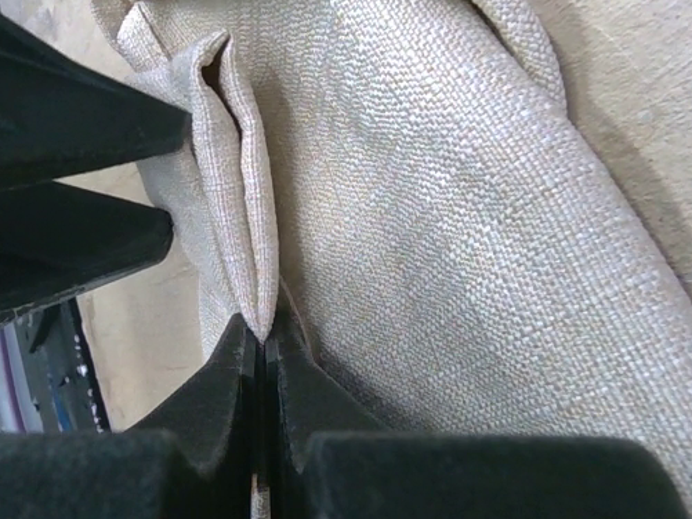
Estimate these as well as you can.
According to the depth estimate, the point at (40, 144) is 4 inches from the camera.
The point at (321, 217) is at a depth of 5 inches.
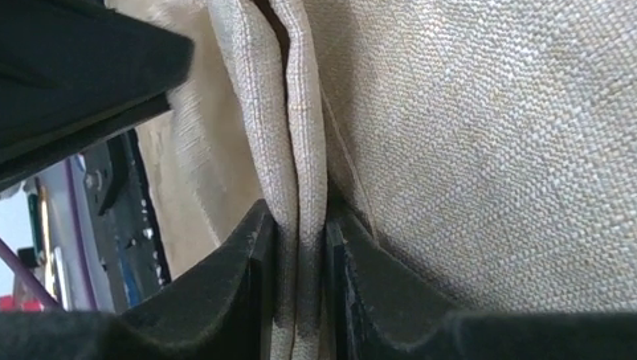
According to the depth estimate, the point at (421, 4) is 4 inches from the camera.
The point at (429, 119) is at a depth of 4 inches.
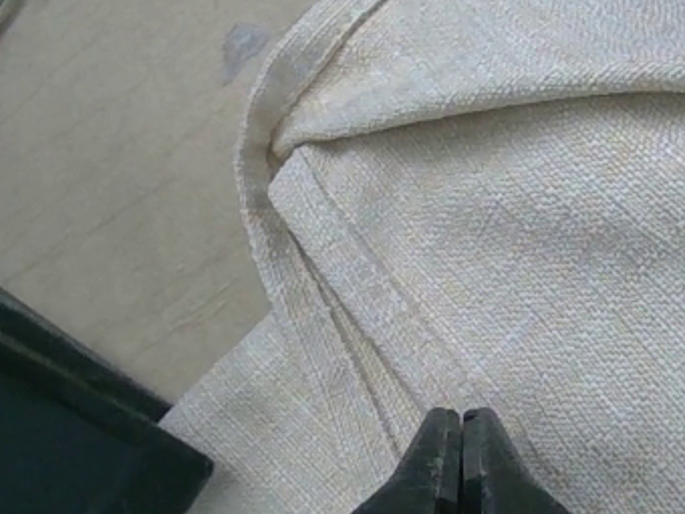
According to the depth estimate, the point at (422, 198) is 7 inches from the camera.
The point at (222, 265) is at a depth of 9 inches.
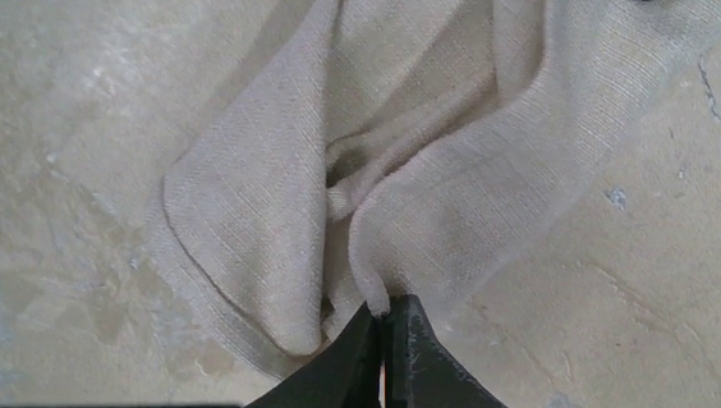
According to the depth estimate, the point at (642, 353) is 7 inches from the camera.
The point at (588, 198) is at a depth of 7 inches.
